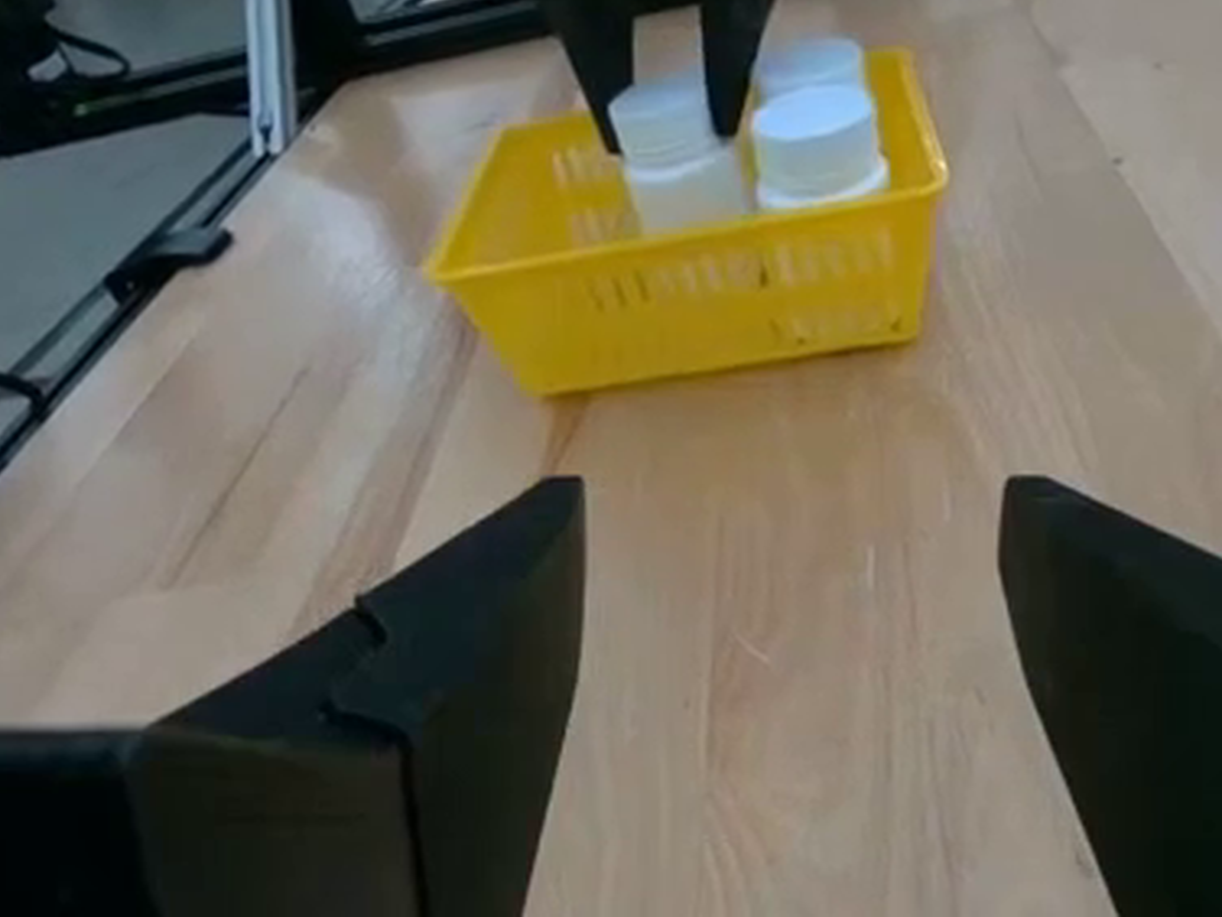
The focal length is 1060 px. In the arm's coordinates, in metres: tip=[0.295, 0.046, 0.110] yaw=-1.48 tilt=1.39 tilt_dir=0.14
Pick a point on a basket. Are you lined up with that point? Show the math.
Basket: at (716, 284)
Going straight down, the gripper lands: below the picture
Gap right in the picture ~ -0.021 m
Gap up in the picture ~ 0.188 m
Picture right, in the arm's axes = (cos(yaw), sin(yaw)) = (cos(-1.48), sin(-1.48)) = (0.091, -0.996)
Picture up, in the arm's axes = (-sin(yaw), cos(yaw)) = (0.996, 0.091)
Move = gap right * picture right + gap up * picture up = -0.021 * (0.091, -0.996) + 0.188 * (0.996, 0.091) = (0.185, 0.038) m
New position = tip + move = (0.295, 0.046) + (0.185, 0.038) = (0.480, 0.084) m
Distance to move = sqrt(0.185**2 + 0.038**2) = 0.189 m
Lined up (within 0.02 m)? 0.189 >= 0.02, so no
